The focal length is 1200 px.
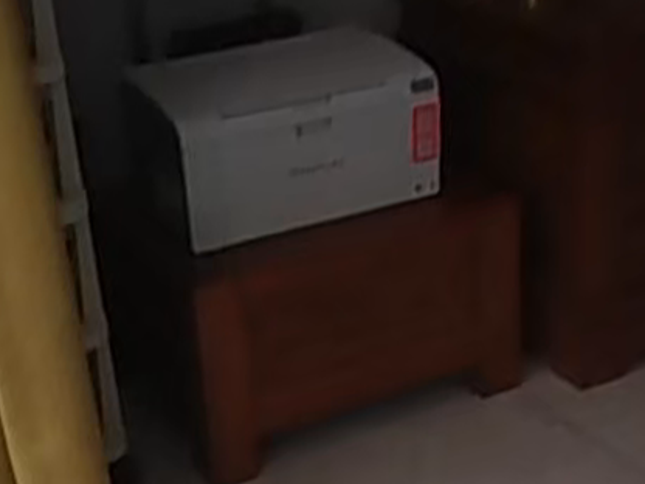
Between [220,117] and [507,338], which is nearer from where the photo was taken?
[220,117]

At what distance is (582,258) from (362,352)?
1.113ft

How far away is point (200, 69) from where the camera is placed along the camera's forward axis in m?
1.629

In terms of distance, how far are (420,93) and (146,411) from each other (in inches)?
20.00

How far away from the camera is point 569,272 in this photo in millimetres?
1648

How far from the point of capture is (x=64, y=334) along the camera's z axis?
45.84 inches

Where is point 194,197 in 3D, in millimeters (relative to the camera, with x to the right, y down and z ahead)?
(-148, -51, 1394)

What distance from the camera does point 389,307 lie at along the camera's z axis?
1555mm

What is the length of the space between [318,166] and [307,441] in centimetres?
35.3

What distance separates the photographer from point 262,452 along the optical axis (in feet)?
4.959

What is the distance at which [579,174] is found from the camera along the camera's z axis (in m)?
1.657

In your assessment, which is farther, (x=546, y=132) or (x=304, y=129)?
(x=546, y=132)

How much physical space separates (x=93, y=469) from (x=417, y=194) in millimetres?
593

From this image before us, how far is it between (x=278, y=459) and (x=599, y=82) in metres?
0.675

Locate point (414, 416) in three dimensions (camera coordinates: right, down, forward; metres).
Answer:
(0.119, 0.226, 1.569)

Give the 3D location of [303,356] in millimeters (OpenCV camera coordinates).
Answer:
(-24, 144, 1516)

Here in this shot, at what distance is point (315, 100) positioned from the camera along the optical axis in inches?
56.19

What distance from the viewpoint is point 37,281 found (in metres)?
1.119

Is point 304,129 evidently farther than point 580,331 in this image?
No

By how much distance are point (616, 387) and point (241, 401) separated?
0.514 metres

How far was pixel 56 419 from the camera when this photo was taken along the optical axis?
111.0 centimetres
